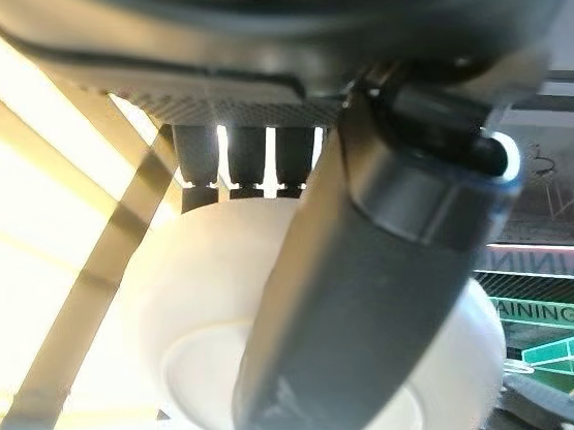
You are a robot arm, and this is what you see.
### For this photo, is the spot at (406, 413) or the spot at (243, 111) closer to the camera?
The spot at (243, 111)

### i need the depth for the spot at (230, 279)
8.1 centimetres

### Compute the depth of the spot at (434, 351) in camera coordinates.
8.9 centimetres

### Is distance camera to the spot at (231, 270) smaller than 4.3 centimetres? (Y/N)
N

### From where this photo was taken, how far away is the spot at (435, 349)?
8.9 centimetres

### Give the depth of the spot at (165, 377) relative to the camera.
9.6 centimetres

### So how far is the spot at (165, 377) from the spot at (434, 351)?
8.0 centimetres

